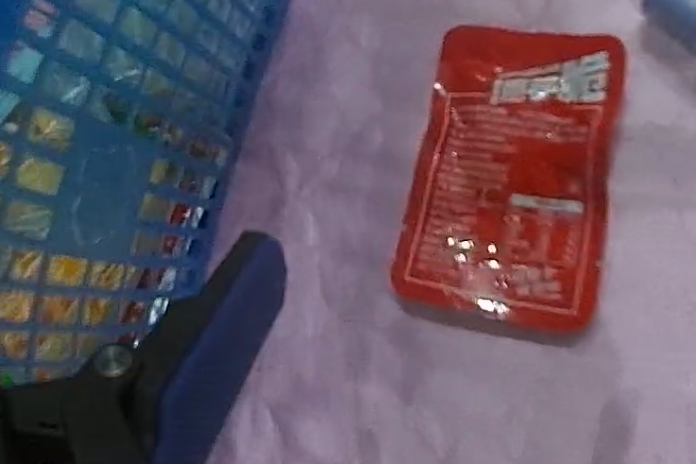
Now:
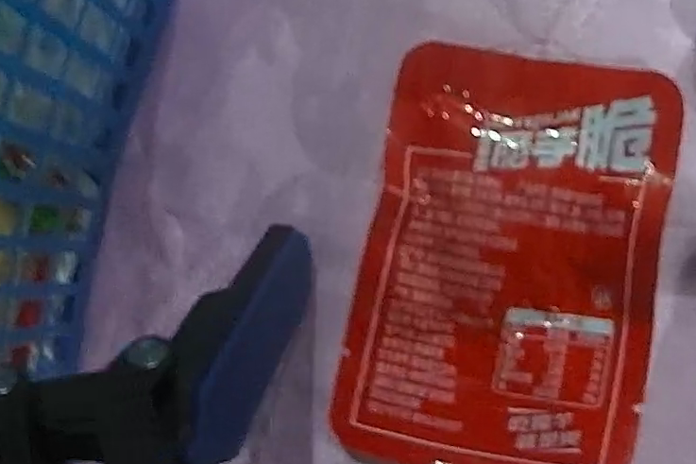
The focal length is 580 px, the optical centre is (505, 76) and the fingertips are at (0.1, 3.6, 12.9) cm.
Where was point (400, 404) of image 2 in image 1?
[439, 263]
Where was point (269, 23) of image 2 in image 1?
[354, 20]
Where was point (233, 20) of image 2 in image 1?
[330, 20]
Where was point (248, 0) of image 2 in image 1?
[340, 6]
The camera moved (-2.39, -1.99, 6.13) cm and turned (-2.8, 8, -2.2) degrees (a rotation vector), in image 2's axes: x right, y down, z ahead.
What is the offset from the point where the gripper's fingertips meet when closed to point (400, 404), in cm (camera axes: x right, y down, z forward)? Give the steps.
Same point in image 1: (439, 263)
Lens distortion: too large to triangulate
Estimated depth: about 10.2 cm
Right of the camera: about -2.1 cm
Down from the camera: about 6.6 cm
From the fingertips = (right, down, depth) - fingertips = (-2.1, 6.6, 10.2) - (0.1, 3.6, 12.9) = (-2.2, 3.0, -2.7) cm
Would closing now pinch that exact spot? no
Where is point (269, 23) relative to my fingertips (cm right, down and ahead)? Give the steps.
Same point in image 1: (354, 20)
Lens distortion: noticeable, but triangulation still works here
Without the rotation = (354, 20) rotated by (2.8, -8, 2.2) degrees = (265, -20)
Parallax in y = -20 - 23 = -43 px
Pixels from centre = -20 - 76 = -96 px
Depth = (focal length * move down - pixels from centre * move ahead) / parallax = (580 * (-1.99) - (-96) * 6.13) / (-43) = (-1154.2 - (-588.48)) / (-43) = -565.72 / (-43) = 13.2 cm
Right of the camera: about -5.7 cm
Down from the camera: about -1.3 cm
From the fingertips = (right, down, depth) - fingertips = (-5.7, -1.3, 13.2) - (0.1, 3.6, 12.9) = (-5.8, -4.9, 0.3) cm
Would closing now pinch that exact spot? no
